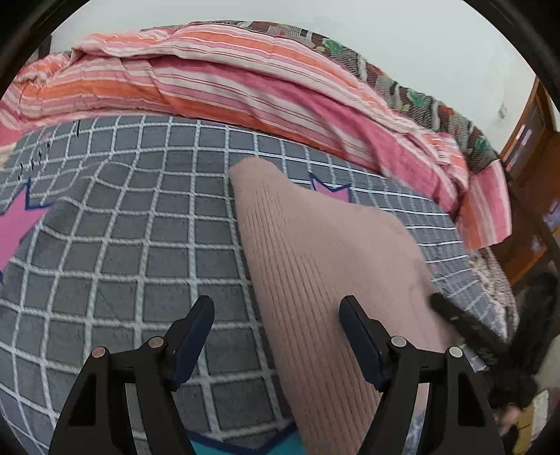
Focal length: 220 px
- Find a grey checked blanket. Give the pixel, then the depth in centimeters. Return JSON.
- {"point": [123, 252], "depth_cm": 15.0}
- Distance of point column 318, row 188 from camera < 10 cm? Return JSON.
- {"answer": false}
